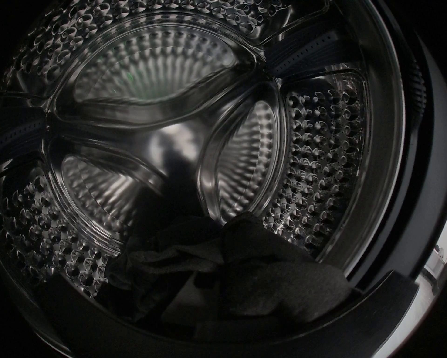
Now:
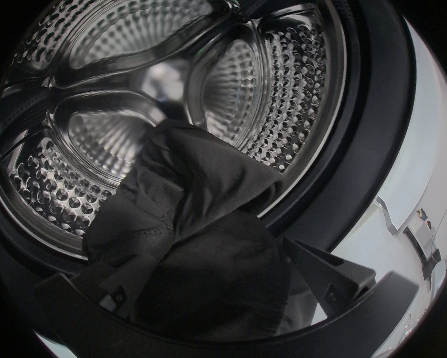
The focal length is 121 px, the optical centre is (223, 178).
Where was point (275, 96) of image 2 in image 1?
[294, 168]
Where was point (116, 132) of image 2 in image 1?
[113, 193]
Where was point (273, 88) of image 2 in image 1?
[292, 159]
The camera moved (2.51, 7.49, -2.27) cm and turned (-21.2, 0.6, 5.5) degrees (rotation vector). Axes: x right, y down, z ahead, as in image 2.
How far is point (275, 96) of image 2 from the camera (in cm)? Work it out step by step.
Same point in image 1: (294, 168)
Lens distortion: too large to triangulate
Estimated depth: about 25.0 cm
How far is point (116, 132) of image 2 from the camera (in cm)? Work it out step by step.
Same point in image 1: (113, 193)
Lens distortion: too large to triangulate
Estimated depth: about 17.9 cm
